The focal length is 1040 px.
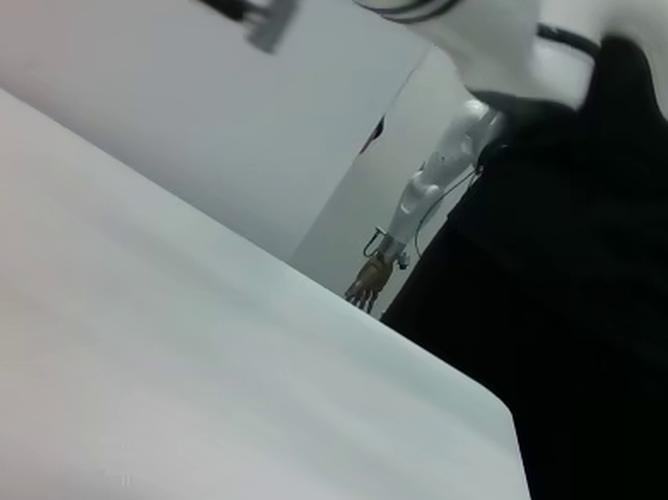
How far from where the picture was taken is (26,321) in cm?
48.5

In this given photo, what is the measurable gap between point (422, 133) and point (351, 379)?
185.8 centimetres

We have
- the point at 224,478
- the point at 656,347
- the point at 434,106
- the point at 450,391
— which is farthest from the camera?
the point at 434,106

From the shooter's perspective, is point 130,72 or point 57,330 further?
point 130,72

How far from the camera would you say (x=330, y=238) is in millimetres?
2623

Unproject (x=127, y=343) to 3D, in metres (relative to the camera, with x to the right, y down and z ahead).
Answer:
(-0.103, 0.047, 0.521)

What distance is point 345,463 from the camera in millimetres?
540

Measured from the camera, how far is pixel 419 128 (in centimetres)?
247.4

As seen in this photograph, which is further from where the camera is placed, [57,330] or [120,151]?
[120,151]

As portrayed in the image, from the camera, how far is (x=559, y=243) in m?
0.937

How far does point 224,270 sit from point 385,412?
150mm

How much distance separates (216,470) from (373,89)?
41.2 centimetres

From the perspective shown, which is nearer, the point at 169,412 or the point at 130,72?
the point at 169,412

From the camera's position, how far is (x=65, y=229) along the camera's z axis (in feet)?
1.985

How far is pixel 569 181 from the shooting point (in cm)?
93.4

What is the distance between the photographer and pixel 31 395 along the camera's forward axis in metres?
0.432

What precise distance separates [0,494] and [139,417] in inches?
4.08

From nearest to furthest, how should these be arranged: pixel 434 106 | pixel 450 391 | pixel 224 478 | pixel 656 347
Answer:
pixel 224 478 → pixel 450 391 → pixel 656 347 → pixel 434 106

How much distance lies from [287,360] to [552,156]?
0.423 meters

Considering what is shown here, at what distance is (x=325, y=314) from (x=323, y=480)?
232 mm

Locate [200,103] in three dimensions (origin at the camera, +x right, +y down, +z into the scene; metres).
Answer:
(-0.102, -0.113, 0.799)

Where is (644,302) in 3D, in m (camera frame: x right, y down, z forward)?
(0.274, 0.047, 0.918)

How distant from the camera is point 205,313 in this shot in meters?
0.612
